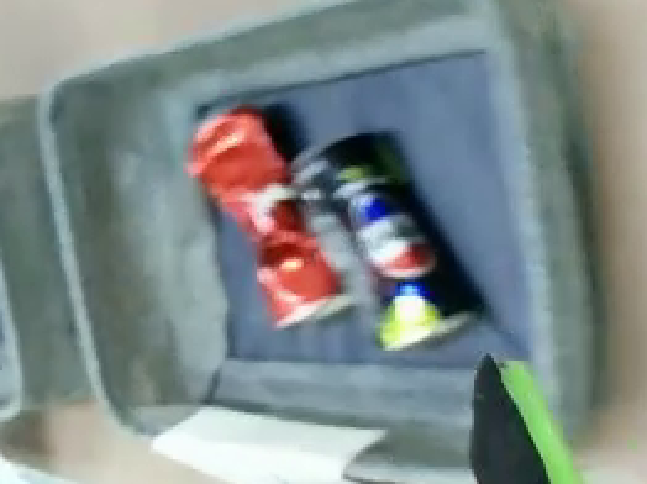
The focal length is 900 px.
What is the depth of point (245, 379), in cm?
56.3
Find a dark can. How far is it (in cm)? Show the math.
Pixel: (354, 179)
Opposite edges: (334, 144), (437, 337)
Span in the image = √((437 - 334)² + (337 - 144)²) = 219 px
True span ≈ 11.3 cm
Depth = focal length × true span / span in the image = 900 × 11.3 / 219 = 46.4 cm
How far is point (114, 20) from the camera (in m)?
0.638
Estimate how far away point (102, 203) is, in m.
0.558
